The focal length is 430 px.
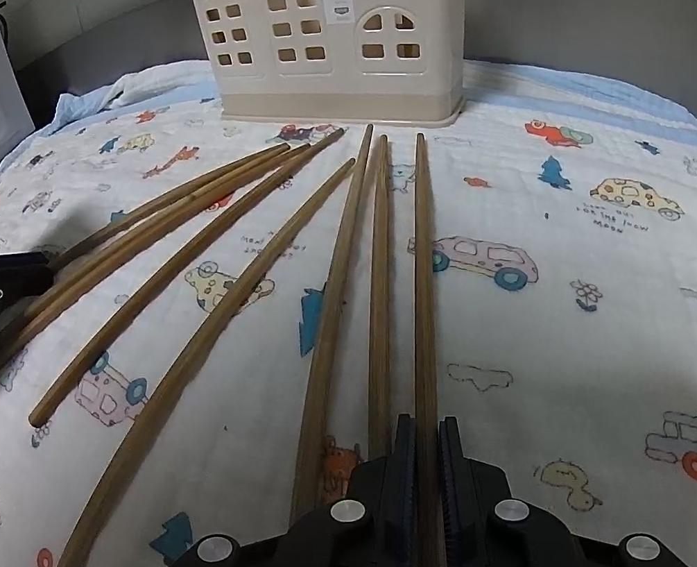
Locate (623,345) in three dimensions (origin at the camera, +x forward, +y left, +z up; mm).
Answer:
(131, -100, -21)

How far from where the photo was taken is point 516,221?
0.185m

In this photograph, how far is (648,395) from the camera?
0.380 feet

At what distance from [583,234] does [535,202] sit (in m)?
0.031

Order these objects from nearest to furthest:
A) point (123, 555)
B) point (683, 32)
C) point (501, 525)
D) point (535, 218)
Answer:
1. point (501, 525)
2. point (123, 555)
3. point (535, 218)
4. point (683, 32)

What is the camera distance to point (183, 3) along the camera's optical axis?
0.362 m

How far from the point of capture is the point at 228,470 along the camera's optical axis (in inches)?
4.93

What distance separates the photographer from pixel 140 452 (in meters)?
0.132

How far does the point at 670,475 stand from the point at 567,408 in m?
0.043

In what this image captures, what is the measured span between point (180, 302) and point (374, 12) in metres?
0.192

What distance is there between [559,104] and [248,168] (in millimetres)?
228

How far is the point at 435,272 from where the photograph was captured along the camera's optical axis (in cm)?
17.1

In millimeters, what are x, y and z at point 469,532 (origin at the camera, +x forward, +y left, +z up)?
(65, -20, -45)

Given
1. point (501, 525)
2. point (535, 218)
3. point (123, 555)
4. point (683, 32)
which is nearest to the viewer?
point (501, 525)

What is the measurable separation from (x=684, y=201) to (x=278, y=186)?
230mm

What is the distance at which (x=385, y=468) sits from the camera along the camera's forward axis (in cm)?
9.1

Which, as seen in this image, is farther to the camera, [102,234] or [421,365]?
[102,234]

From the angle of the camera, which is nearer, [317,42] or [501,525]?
[501,525]

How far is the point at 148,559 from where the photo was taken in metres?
0.106

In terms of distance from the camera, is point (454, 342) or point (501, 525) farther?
point (454, 342)

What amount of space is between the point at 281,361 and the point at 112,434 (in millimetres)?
76

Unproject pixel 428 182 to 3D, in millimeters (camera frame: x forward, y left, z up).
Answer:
(212, -40, 52)

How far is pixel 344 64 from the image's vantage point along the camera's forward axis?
0.823 ft
